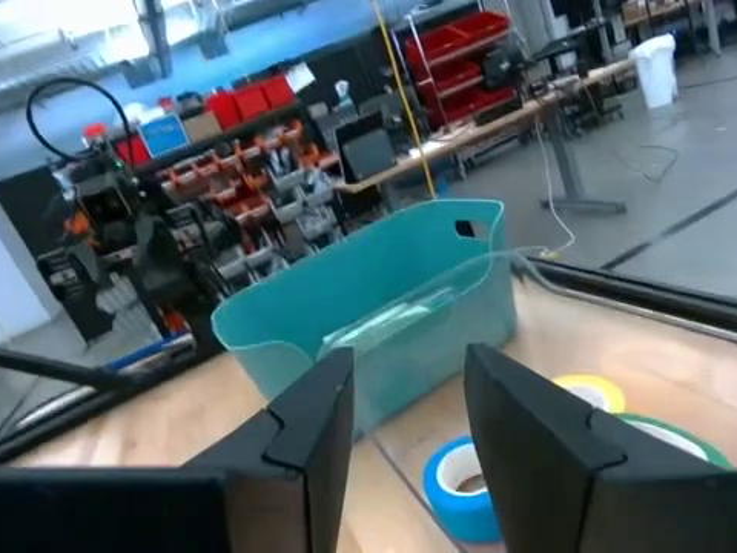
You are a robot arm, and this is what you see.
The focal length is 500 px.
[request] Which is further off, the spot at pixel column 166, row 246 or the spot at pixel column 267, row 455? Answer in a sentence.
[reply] Comparing how far the spot at pixel column 166, row 246 and the spot at pixel column 267, row 455 are from the camera, the farther is the spot at pixel column 166, row 246.
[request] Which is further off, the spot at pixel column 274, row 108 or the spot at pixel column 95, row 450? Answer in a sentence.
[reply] Comparing how far the spot at pixel column 274, row 108 and the spot at pixel column 95, row 450 are from the camera, the farther is the spot at pixel column 274, row 108.
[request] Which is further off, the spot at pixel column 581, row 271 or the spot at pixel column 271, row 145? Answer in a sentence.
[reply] Comparing how far the spot at pixel column 581, row 271 and the spot at pixel column 271, row 145 are from the camera, the farther is the spot at pixel column 271, row 145.
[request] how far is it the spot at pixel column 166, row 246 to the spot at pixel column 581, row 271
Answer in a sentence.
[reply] Between the spot at pixel column 166, row 246 and the spot at pixel column 581, row 271, the distance is 0.461 m.
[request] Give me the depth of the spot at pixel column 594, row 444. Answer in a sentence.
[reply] The distance between the lens and the spot at pixel column 594, row 444 is 0.063 m.
